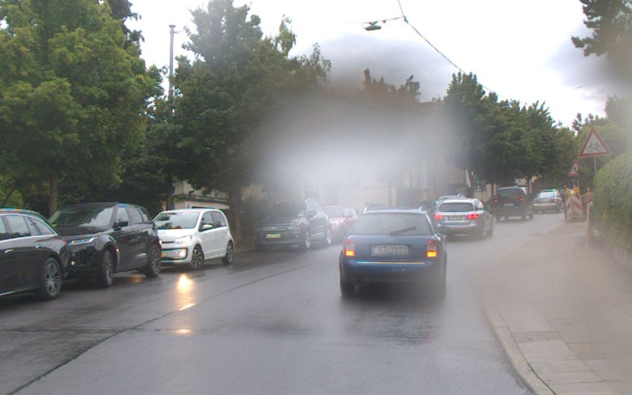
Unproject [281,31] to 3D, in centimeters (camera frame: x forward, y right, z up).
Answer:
(4913, -185, 844)

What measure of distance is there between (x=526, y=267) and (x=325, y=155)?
38.3m

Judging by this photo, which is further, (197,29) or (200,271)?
(197,29)

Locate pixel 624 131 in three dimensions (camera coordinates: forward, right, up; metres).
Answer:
(25.00, 8.17, 1.67)

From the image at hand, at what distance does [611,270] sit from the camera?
16832mm

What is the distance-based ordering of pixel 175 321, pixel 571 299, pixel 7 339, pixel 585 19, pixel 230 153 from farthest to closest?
pixel 585 19
pixel 230 153
pixel 571 299
pixel 175 321
pixel 7 339

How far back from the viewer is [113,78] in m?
21.7

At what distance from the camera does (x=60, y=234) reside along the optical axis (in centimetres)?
1606

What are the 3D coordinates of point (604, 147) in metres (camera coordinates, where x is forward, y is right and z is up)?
(24.50, 7.50, 1.23)

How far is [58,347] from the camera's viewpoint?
9.67 meters

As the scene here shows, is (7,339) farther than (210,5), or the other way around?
(210,5)

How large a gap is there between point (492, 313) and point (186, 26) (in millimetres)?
23449

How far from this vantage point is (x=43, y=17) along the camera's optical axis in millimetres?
21584

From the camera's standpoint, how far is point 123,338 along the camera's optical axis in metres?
10.3

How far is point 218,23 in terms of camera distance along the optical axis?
3255 cm

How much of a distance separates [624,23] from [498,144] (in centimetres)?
2917

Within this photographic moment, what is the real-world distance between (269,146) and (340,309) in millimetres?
21080

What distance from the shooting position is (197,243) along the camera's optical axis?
2225 cm

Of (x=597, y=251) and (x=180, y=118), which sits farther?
(x=180, y=118)

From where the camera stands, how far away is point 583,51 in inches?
1906

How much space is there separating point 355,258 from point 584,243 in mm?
12594

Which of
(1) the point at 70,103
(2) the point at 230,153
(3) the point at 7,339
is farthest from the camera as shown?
(2) the point at 230,153

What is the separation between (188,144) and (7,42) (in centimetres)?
1005
